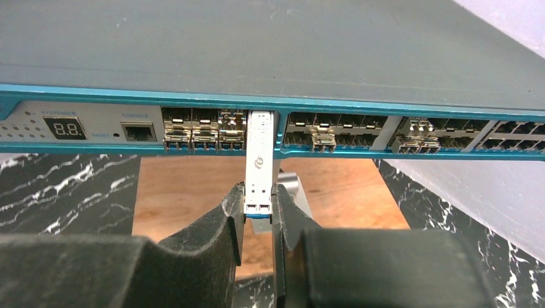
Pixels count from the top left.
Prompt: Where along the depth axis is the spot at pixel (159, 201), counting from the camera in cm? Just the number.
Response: 42.6

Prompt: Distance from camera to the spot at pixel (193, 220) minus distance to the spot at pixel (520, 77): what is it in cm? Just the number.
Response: 21.9

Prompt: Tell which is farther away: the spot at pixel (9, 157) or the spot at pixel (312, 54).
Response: spot at pixel (9, 157)

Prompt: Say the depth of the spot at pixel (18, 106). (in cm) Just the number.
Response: 13.0

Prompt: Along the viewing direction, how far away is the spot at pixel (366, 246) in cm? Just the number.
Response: 3.3

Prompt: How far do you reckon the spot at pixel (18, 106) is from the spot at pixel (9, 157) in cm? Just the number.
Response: 44.3

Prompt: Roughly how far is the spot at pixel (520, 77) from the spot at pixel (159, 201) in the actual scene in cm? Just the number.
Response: 43.6

